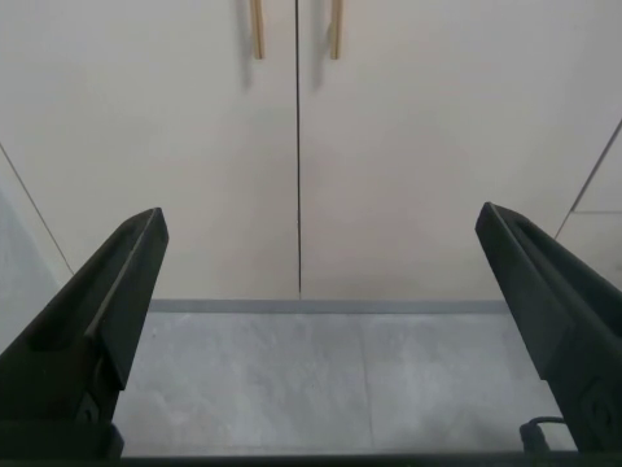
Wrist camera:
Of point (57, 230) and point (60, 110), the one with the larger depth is point (57, 230).
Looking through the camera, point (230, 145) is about 55.9 cm away.
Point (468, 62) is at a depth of 48.7 cm.
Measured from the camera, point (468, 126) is 54.4 cm away.
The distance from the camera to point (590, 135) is 55.7 cm.
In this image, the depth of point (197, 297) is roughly 78.2 cm.
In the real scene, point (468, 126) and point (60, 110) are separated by 51.8 cm, point to point.
